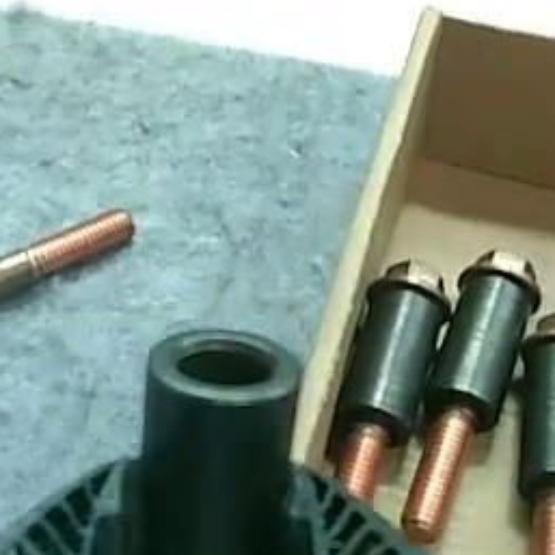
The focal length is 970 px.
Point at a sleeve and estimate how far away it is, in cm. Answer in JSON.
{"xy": [219, 478], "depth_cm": 11.6}
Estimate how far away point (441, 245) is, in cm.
26.4
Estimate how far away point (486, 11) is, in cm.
32.7
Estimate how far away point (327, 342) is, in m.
0.18
